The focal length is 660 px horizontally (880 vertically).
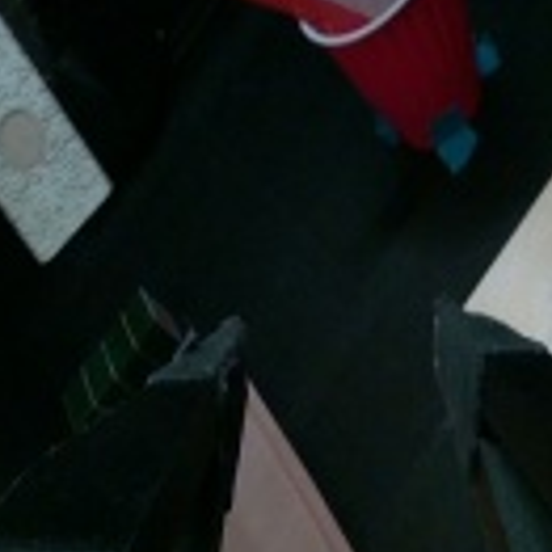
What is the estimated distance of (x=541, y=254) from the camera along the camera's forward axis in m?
0.26

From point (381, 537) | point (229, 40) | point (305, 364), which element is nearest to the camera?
point (381, 537)

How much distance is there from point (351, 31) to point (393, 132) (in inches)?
3.00

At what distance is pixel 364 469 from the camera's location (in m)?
0.40

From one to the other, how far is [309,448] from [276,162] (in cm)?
20.5

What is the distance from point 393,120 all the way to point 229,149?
19.8cm

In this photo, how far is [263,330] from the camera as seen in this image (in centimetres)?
49.1

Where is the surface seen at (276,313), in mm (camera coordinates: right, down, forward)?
(1, 21, 490)

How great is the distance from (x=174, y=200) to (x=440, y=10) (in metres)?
0.30

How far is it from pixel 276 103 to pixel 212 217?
3.74 inches

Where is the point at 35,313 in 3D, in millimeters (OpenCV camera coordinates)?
(-239, 28, 675)

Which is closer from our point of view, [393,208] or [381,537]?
[381,537]

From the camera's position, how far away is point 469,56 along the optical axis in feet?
1.41

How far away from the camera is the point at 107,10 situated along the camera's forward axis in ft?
2.57

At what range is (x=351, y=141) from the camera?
51.6 cm

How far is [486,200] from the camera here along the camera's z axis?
1.382ft

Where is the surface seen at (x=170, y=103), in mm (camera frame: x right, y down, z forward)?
(-108, -134, 689)

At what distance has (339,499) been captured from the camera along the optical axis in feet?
1.31

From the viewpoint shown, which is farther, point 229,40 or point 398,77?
point 229,40

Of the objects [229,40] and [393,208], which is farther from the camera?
[229,40]

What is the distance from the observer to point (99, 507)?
0.09 meters

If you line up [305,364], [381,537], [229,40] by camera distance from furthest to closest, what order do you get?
1. [229,40]
2. [305,364]
3. [381,537]

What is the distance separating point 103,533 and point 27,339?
2.052ft
